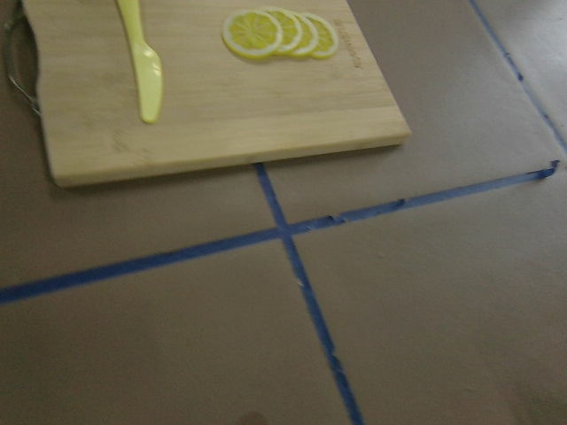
- Please identify which of the point at x=373, y=71 and the point at x=12, y=402 is nearest the camera.
- the point at x=12, y=402
- Of the point at x=168, y=81 and the point at x=231, y=345, which has the smaller depth?
- the point at x=231, y=345
- Find which of the point at x=314, y=19 and the point at x=334, y=307 lies farther from the camera.
- the point at x=314, y=19
- Please report the distance between the lens and the point at x=204, y=322.
- 29.5 cm
- how far is it the point at x=231, y=345 to the point at x=373, y=71
- 32.5 cm
- How much is the distance from the point at x=12, y=402 to the point at x=204, y=322?
- 12.0 cm
